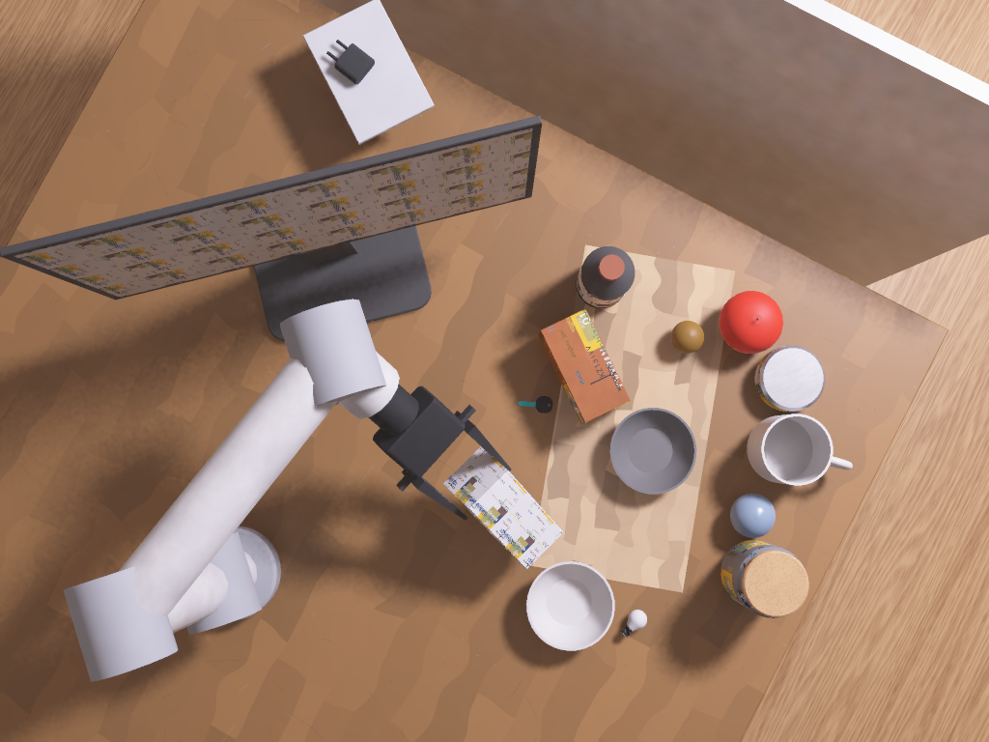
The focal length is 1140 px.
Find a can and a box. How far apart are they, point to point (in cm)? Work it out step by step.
Can: at (790, 378), depth: about 145.7 cm
Box: at (503, 507), depth: about 134.7 cm
Difference across the image: about 39.9 cm
Depth difference = 145.7 - 134.7 = 11.0 cm
Distance = sqrt(difference across the image^2 + depth difference^2) = sqrt(39.9^2 + 11.0^2) = 41.4 cm
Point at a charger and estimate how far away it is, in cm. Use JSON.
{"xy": [353, 63], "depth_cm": 141.7}
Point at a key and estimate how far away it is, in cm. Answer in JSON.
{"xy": [539, 404], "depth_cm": 148.7}
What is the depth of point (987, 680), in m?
2.337
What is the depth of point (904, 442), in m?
2.368
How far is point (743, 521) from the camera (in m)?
1.430
